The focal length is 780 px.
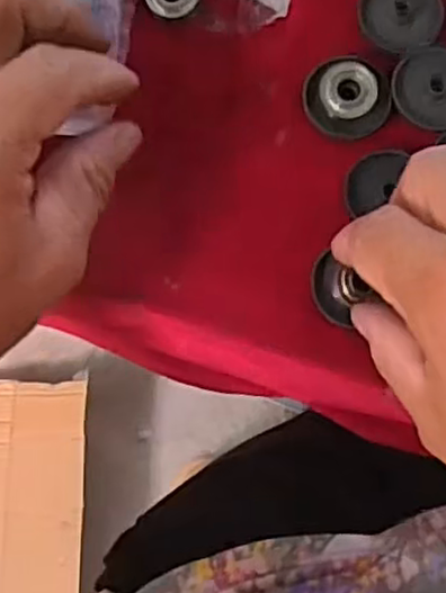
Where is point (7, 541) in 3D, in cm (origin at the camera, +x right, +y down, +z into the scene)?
(-24.3, 27.7, 91.2)

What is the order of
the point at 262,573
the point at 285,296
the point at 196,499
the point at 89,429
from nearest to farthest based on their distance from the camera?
1. the point at 285,296
2. the point at 262,573
3. the point at 196,499
4. the point at 89,429

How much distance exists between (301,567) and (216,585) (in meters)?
0.043

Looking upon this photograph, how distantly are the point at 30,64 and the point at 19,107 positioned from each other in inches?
0.72

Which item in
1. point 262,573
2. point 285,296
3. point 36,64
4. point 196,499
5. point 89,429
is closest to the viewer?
point 36,64

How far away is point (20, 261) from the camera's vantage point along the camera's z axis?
8.97 inches

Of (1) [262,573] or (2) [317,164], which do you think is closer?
(2) [317,164]

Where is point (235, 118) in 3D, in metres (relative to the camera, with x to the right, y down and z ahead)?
(0.005, -0.068, 0.296)

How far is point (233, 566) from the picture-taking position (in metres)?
0.390

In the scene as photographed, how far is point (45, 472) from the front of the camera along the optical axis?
89.8 centimetres

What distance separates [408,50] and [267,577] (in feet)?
0.830

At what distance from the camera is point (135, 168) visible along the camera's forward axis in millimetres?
288

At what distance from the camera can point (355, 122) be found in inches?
11.40

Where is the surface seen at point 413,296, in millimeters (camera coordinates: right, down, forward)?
(51, 0, 205)

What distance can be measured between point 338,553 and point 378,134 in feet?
0.693

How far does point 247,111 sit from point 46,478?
69.1 centimetres

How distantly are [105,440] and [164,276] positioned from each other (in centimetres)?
68.6

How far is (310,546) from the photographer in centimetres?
38.9

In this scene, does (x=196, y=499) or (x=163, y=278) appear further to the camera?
(x=196, y=499)

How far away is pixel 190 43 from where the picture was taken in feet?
1.007

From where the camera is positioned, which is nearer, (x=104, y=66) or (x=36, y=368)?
(x=104, y=66)

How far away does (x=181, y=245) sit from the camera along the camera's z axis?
0.288 metres

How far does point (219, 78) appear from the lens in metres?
0.303
